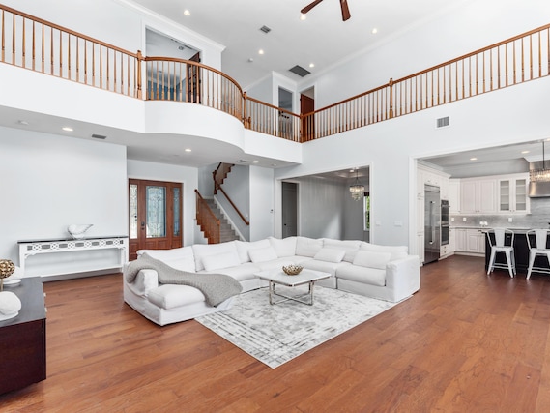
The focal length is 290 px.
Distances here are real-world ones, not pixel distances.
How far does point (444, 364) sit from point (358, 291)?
2.11 meters

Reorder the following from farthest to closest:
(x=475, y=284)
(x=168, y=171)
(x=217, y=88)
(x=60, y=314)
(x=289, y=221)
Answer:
1. (x=289, y=221)
2. (x=168, y=171)
3. (x=217, y=88)
4. (x=475, y=284)
5. (x=60, y=314)

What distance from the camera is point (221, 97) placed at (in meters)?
6.23

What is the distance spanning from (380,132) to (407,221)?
2.23 m

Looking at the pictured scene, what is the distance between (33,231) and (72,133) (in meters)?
2.00

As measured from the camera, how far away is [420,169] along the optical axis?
701 cm

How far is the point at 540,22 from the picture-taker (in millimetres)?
5703

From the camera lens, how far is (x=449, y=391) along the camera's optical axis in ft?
6.94

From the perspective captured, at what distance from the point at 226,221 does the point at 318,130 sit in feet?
14.1

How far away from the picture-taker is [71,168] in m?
5.97

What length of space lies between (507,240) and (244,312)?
624cm

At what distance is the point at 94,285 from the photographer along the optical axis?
17.8 feet

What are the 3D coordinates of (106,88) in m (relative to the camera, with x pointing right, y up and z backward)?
(-3.22, 2.27, -5.60)

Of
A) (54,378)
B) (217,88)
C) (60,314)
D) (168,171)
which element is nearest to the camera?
(54,378)

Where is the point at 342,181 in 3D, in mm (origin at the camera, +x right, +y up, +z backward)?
(2694, 995, -11188)

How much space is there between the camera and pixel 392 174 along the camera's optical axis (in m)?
6.59

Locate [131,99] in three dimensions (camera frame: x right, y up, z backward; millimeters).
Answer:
(-2633, 1983, -5362)

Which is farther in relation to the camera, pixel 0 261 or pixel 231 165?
pixel 231 165

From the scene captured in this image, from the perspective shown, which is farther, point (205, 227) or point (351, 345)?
point (205, 227)

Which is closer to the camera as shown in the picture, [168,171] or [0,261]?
[0,261]

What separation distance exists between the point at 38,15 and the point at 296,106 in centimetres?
700

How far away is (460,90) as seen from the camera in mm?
6168

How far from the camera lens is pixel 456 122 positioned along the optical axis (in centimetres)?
555
